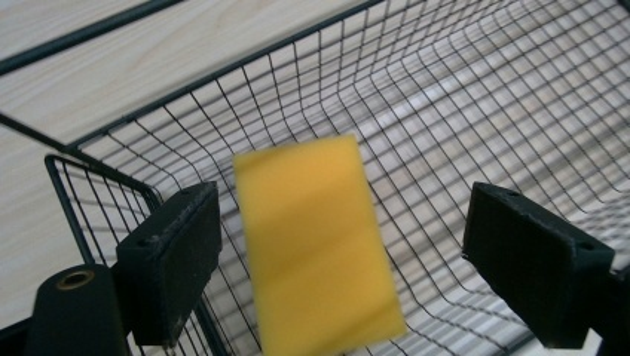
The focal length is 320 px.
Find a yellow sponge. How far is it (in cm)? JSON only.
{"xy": [327, 303], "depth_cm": 15.5}
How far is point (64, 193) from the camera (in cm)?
12.2
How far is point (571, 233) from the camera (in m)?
0.07
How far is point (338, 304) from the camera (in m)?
0.15
